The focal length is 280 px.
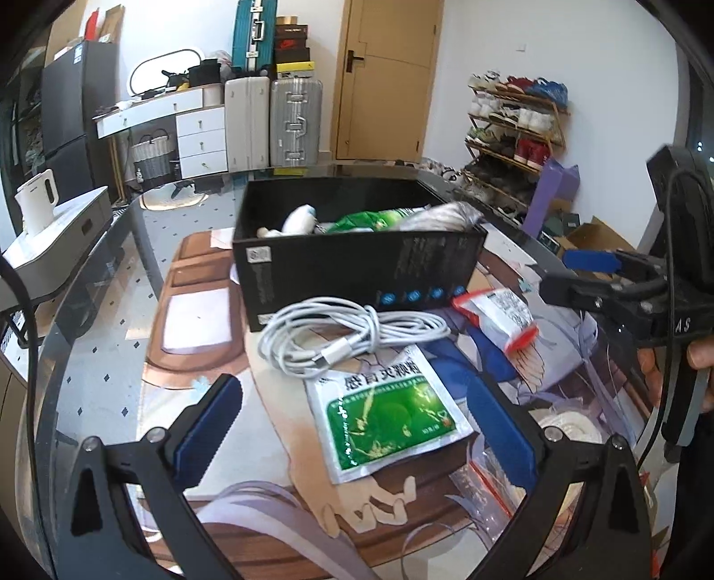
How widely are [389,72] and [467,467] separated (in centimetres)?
265.2

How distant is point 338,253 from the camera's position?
16.1 cm

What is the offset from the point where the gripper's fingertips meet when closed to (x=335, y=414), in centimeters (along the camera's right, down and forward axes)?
(-1.0, 2.9, 0.9)

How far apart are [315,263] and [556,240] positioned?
1.325m

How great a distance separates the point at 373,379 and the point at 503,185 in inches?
67.64

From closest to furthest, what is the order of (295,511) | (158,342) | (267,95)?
1. (295,511)
2. (158,342)
3. (267,95)

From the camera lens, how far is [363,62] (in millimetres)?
1675

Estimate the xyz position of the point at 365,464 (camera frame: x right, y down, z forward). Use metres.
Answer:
(0.005, 0.086, 0.121)

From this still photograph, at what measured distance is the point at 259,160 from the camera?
1.638 m

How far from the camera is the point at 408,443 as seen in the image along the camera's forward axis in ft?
0.416

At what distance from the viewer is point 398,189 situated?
265 millimetres

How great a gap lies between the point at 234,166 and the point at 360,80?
1292 millimetres

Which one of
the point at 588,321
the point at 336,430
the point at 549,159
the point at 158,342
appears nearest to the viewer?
the point at 336,430

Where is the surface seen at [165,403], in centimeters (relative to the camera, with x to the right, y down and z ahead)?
(-11.8, 6.7, 13.1)

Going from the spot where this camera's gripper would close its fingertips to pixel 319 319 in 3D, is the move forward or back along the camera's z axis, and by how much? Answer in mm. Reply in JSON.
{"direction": "forward", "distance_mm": 33}

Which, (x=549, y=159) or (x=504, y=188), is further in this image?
(x=504, y=188)

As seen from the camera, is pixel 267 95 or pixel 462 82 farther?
pixel 462 82

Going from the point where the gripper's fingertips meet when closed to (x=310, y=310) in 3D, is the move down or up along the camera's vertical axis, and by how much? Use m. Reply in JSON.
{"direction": "up", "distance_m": 0.026}

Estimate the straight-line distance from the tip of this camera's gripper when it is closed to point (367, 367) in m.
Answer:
0.047

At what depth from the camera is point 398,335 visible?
0.169 m

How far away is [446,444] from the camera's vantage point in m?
0.129

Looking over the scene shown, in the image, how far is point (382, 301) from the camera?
0.200m

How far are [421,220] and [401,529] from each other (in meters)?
0.186

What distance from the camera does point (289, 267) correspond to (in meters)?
0.158

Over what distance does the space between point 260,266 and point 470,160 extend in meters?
2.268

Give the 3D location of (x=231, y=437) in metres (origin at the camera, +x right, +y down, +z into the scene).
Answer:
(-0.068, 0.078, 0.126)
